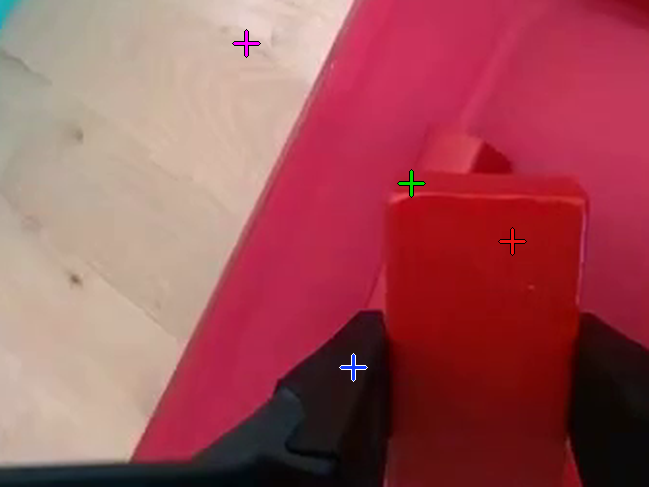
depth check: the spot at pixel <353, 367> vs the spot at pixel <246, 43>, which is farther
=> the spot at pixel <246, 43>
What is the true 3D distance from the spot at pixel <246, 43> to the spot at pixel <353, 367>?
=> roughly 153 mm
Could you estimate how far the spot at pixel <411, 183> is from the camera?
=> roughly 92 mm
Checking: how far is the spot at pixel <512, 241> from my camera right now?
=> roughly 88 mm
